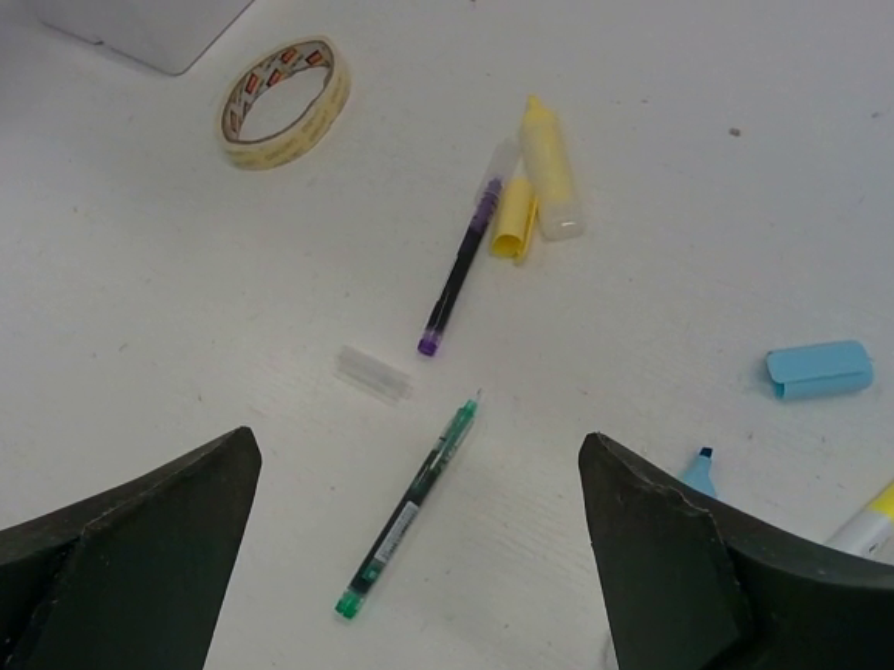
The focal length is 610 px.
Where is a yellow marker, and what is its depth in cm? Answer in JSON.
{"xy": [546, 170], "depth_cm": 33.7}
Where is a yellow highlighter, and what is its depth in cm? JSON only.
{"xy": [891, 511], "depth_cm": 24.9}
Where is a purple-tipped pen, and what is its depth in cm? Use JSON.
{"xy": [458, 277], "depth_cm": 32.7}
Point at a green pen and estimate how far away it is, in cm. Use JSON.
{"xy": [409, 508], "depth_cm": 28.2}
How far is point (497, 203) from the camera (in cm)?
34.6
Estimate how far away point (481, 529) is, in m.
0.28
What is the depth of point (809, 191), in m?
0.32
